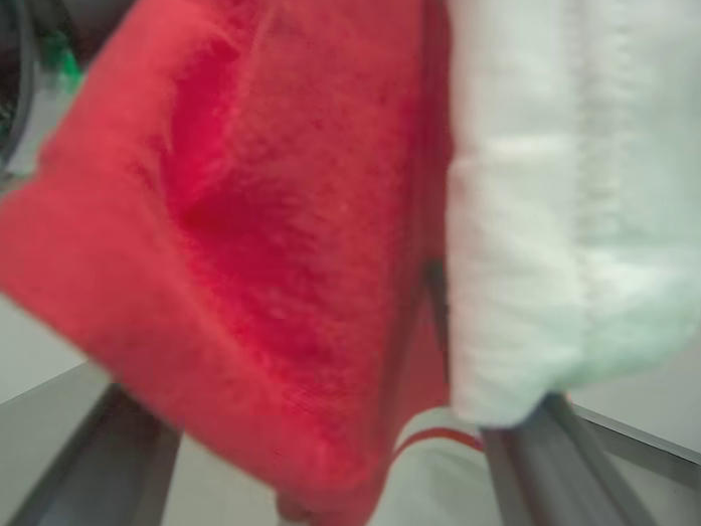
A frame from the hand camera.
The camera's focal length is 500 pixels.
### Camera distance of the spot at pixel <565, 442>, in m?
roughly 0.071 metres

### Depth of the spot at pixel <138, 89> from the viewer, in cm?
roughly 6.1 centimetres

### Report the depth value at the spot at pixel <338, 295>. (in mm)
roughly 72 millimetres

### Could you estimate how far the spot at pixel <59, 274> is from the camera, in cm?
roughly 5.5 centimetres

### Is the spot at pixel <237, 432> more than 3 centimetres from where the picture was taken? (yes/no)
yes

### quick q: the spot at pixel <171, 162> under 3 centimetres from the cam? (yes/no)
no

